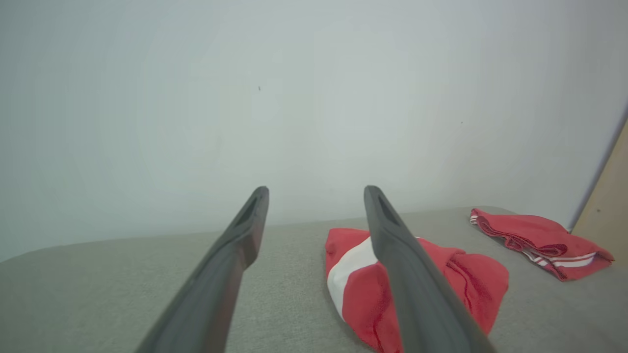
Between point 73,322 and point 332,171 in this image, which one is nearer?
point 73,322

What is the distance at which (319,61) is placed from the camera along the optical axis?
1.673 ft

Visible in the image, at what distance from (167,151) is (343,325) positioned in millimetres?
464

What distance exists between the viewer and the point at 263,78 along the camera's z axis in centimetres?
49.1

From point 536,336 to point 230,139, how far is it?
578mm

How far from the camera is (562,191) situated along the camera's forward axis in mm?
947

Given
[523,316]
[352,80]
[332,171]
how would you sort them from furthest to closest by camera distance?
[332,171] → [352,80] → [523,316]

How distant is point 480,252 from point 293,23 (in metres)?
0.553

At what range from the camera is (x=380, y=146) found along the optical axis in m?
0.623

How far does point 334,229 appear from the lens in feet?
1.173

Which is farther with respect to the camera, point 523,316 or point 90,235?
point 90,235

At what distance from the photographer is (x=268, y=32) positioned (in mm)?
466

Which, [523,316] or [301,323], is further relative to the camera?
[523,316]

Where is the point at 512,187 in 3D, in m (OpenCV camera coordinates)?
(0.721, 0.006, 0.837)

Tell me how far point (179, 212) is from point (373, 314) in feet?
1.555

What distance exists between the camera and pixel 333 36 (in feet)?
1.644

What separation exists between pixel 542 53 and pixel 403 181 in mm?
563

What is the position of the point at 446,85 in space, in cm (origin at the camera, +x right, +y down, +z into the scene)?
(35.0, -26.5, 61.6)

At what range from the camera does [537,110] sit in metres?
0.742

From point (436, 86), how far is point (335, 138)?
0.301 metres

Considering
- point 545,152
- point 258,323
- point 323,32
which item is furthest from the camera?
point 545,152

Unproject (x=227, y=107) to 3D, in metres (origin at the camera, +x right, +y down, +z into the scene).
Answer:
(-0.177, -0.164, 0.490)

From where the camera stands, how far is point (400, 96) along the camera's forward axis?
589 millimetres
